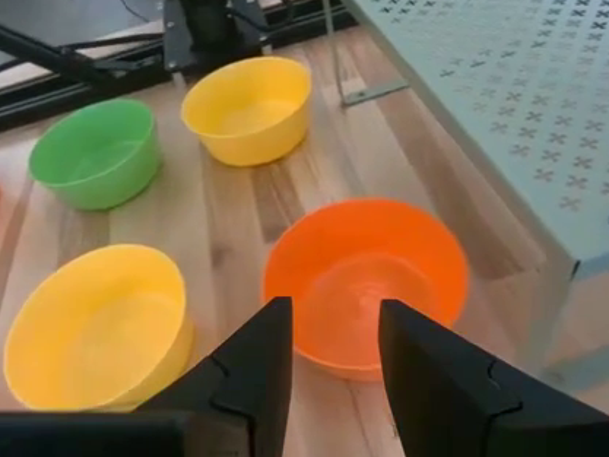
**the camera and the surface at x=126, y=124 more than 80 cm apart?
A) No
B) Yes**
A

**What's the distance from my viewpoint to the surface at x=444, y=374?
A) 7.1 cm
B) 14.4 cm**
A

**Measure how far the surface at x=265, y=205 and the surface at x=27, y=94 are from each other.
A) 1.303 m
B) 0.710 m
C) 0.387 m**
C

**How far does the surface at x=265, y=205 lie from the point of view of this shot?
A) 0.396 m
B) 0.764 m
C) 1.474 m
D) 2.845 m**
A

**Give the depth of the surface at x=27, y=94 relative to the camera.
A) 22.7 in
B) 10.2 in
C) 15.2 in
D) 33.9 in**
A

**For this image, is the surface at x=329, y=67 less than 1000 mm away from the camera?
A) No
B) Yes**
B

